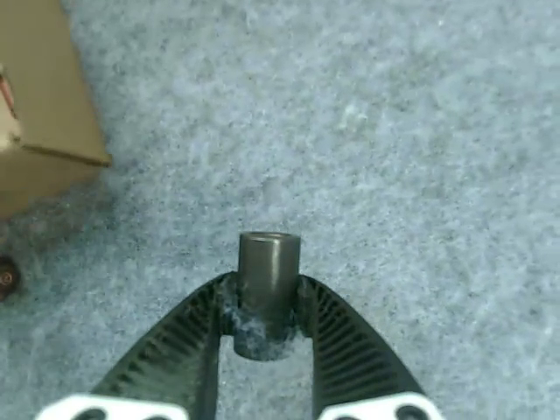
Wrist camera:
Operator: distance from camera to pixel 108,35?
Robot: 0.174 m
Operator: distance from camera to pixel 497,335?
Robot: 0.145 m
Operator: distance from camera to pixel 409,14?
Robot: 0.151 m
